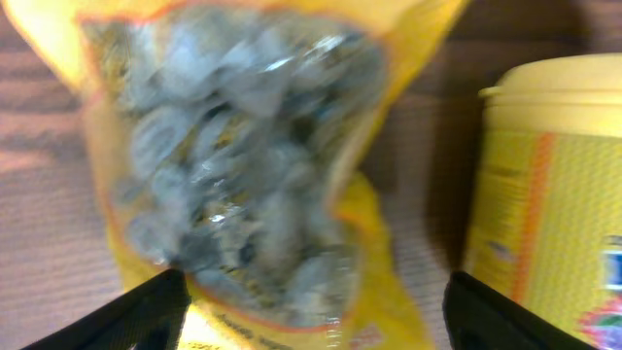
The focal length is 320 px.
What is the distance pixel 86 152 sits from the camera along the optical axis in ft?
0.355

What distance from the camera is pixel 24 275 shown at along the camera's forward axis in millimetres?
114

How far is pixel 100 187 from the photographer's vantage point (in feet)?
0.361

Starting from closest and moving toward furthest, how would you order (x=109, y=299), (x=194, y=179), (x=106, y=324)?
(x=106, y=324), (x=194, y=179), (x=109, y=299)

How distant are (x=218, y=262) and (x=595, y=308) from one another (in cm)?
10.2

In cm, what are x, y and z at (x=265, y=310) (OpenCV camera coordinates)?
(-1.6, 4.4, 10.4)

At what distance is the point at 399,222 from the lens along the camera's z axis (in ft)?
0.419

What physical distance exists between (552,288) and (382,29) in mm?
95

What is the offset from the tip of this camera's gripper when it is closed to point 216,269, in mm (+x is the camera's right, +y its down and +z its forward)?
(-29, -5, 1)

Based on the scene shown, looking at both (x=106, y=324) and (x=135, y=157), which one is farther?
(x=135, y=157)

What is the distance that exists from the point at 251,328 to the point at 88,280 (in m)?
0.066

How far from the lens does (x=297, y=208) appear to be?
98mm

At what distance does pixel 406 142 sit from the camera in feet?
0.398

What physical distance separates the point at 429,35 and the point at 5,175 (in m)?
0.156

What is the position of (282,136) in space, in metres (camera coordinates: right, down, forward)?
(-0.009, -0.011, 0.092)

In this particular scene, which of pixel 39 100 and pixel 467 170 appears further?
pixel 467 170

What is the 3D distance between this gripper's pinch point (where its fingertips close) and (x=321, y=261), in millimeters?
11

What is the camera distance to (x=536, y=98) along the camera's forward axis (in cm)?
8.4

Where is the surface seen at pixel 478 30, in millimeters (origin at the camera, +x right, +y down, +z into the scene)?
(61, -54, 116)

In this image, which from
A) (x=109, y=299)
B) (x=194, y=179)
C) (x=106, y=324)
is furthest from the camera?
(x=109, y=299)

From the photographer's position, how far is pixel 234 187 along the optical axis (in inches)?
3.55

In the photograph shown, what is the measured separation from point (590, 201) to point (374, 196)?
0.212ft

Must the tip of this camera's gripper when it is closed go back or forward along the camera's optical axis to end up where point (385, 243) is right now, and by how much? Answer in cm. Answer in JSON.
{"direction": "forward", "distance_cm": 3.3}

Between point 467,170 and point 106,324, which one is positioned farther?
point 467,170

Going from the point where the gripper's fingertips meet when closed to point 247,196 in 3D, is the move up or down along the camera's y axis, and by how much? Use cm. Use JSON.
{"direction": "up", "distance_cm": 2.8}

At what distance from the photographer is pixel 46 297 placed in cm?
11.7

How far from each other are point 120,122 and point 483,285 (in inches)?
4.33
